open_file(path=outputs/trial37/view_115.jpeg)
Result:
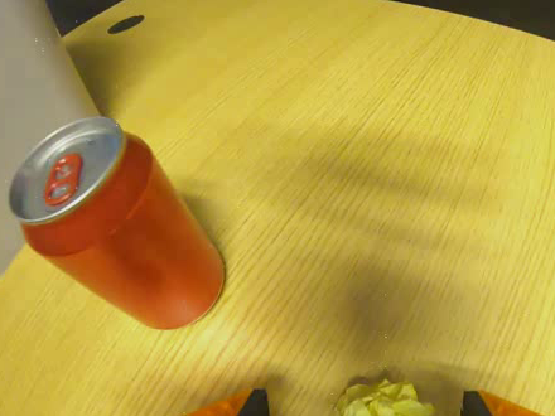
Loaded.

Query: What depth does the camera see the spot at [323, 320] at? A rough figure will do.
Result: 183 millimetres from the camera.
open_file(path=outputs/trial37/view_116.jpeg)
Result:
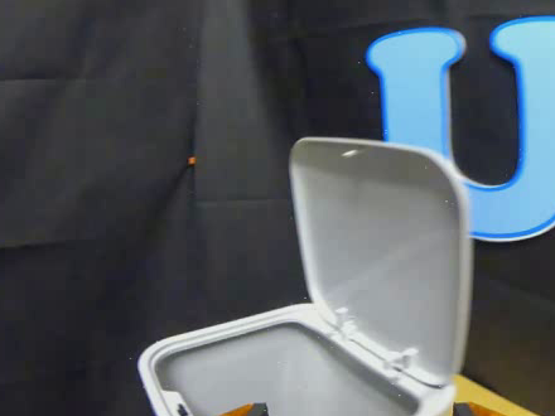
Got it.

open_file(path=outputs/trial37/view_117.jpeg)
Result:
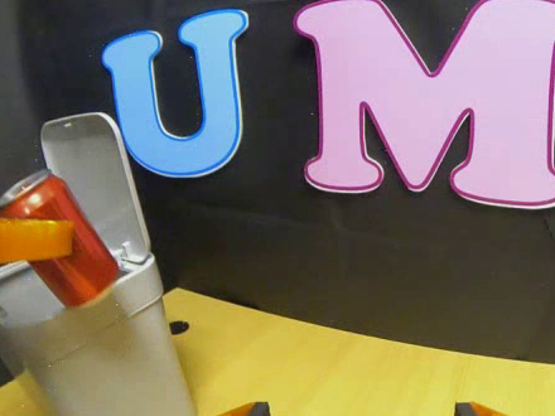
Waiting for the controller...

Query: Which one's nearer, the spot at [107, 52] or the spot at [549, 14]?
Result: The spot at [549, 14], I think.
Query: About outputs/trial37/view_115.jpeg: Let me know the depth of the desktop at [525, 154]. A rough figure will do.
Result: 218 millimetres or so.
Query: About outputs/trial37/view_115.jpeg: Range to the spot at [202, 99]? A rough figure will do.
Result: Roughly 305 millimetres.
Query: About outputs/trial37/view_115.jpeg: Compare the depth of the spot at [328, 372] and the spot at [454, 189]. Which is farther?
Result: The spot at [454, 189] is farther.
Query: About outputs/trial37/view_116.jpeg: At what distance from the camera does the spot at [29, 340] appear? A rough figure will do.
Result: Around 779 millimetres.
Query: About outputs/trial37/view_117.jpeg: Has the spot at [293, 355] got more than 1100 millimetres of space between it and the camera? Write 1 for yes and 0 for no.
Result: 0
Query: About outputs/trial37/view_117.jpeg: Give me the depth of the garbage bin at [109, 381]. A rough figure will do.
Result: Looks like 343 millimetres.
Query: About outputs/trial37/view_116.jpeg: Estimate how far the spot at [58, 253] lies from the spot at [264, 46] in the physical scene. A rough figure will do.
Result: I get 754 millimetres.
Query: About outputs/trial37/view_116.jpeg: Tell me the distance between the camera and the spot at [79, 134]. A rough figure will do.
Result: 838 millimetres or so.
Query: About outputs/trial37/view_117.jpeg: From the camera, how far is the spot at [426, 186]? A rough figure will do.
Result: It's roughly 494 millimetres from the lens.
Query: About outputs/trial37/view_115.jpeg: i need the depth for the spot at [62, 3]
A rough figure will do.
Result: 441 millimetres or so.
